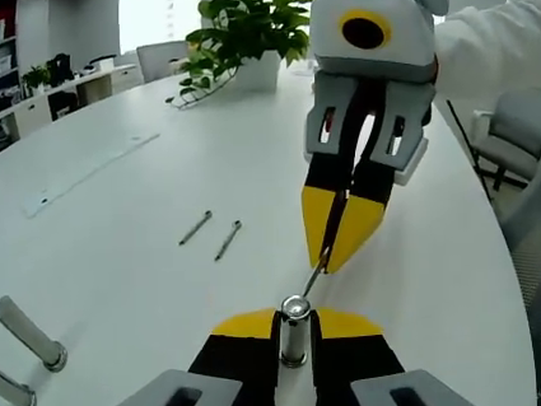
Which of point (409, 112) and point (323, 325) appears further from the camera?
point (409, 112)

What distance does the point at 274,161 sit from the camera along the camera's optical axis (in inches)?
14.95

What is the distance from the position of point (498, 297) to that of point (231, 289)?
0.238m

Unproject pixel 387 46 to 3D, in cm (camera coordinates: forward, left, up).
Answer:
(11.6, -6.1, 8.4)

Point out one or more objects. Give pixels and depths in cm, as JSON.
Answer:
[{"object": "short upright metal pin", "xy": [295, 330], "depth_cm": 12.3}, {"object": "potted plant", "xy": [246, 27], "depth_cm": 63.7}]

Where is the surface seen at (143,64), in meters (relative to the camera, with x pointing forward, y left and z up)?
(1.291, 0.758, 0.791)

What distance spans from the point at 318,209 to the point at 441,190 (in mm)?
261

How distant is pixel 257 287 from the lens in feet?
0.668

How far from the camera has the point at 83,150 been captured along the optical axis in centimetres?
44.1

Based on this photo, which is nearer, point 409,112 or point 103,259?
point 409,112

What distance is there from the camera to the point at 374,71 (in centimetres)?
14.4

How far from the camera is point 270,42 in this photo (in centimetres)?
65.1

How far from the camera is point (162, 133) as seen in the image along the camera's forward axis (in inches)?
19.33

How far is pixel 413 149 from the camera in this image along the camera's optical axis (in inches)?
5.33

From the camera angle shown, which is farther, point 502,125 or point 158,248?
point 502,125

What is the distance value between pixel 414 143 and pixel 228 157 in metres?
0.296

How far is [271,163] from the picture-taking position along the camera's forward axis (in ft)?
1.217

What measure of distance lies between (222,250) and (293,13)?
2.333 feet
